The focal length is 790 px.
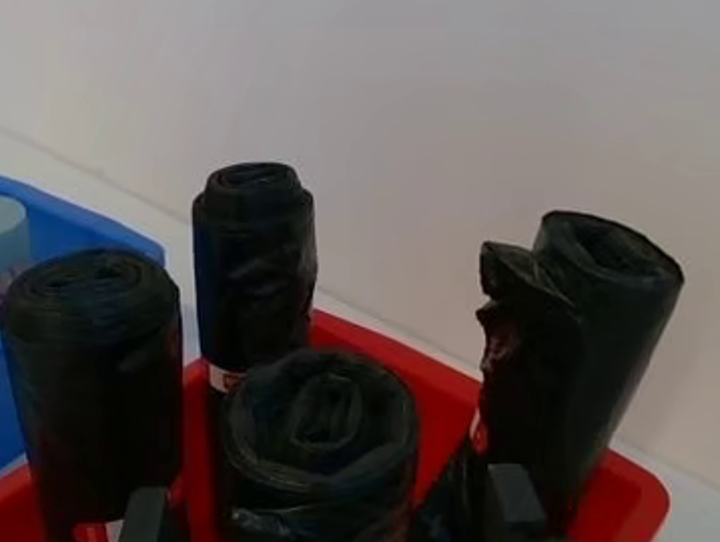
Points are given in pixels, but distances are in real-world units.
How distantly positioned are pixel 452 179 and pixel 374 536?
0.899ft

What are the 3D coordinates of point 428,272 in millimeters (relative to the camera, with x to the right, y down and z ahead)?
(38, 0, 445)

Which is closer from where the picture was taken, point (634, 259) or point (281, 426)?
point (281, 426)

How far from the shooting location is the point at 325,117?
447 millimetres

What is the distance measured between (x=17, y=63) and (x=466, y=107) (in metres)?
0.428

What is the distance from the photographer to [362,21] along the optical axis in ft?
1.326

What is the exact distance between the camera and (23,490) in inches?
10.22

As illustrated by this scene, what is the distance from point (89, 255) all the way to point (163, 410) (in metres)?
0.046

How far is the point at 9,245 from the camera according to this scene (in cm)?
38.1

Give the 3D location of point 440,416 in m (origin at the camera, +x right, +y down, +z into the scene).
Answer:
(0.032, 0.059, 0.325)

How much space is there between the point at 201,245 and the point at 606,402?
0.134 m

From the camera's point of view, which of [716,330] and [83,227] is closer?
[716,330]

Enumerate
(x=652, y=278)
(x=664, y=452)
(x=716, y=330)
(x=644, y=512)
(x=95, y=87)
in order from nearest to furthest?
(x=652, y=278)
(x=644, y=512)
(x=716, y=330)
(x=664, y=452)
(x=95, y=87)

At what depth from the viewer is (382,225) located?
45.4cm

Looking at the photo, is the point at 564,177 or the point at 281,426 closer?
the point at 281,426

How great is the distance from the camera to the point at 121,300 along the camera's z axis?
0.192m

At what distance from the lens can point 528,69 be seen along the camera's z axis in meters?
0.358

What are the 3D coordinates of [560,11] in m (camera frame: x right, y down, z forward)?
(0.085, -0.111, 0.338)

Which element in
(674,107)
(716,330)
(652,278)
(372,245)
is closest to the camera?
(652,278)

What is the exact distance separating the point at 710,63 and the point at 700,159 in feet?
0.128

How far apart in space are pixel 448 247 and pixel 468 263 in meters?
0.014

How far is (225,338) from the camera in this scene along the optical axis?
27.1 centimetres

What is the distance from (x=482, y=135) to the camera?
38.7cm
